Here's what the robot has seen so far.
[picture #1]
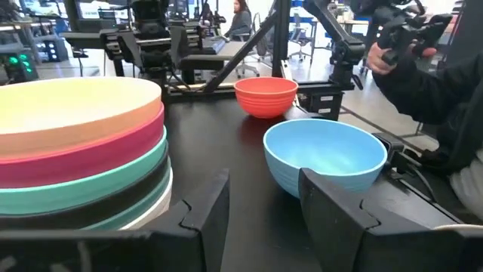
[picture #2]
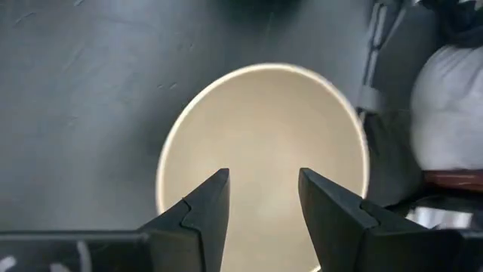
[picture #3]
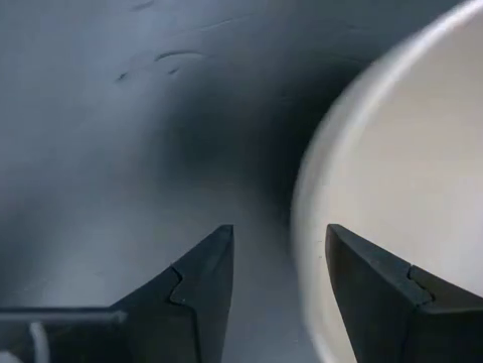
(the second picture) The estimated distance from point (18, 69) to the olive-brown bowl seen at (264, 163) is 201 millimetres.
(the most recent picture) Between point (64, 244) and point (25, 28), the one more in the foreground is point (25, 28).
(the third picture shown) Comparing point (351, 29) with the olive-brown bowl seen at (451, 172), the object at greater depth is the olive-brown bowl seen at (451, 172).
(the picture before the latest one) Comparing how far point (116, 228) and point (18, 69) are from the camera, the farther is point (116, 228).
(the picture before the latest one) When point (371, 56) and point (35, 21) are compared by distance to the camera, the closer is point (35, 21).
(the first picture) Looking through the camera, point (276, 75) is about 739 millimetres away.
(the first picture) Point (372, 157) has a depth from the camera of 305 millimetres.
